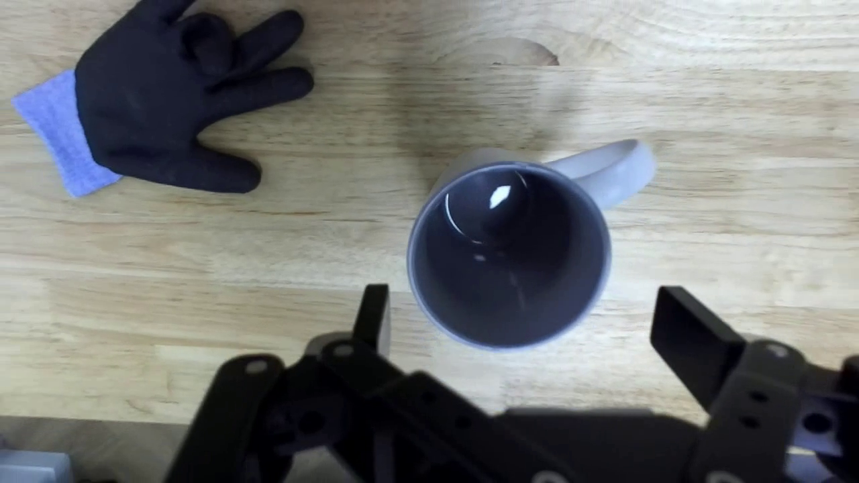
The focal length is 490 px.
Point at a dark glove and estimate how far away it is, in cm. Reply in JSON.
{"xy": [147, 100], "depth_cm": 29.9}
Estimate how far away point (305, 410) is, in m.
0.113
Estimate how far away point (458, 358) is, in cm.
36.2
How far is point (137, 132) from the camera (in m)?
0.307
